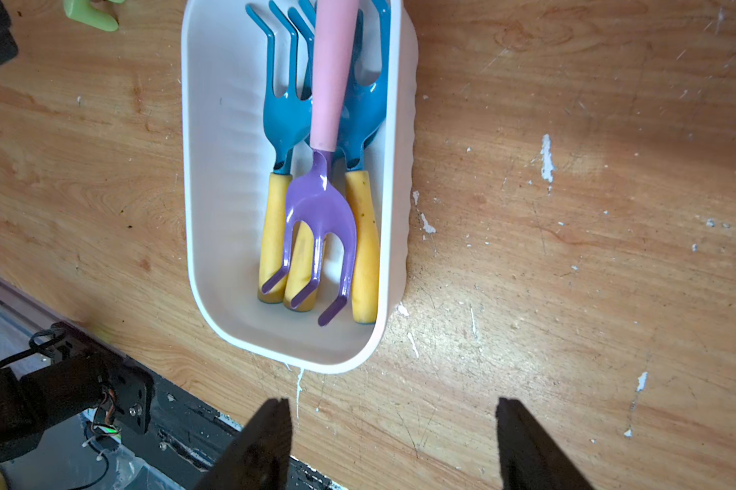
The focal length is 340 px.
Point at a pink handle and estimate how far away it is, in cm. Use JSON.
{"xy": [337, 6], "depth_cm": 20.4}
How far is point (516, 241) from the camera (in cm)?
22.8
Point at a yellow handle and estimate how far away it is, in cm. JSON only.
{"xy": [357, 179], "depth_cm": 23.5}
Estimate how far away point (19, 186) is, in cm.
46.9
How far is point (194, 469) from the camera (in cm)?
38.4
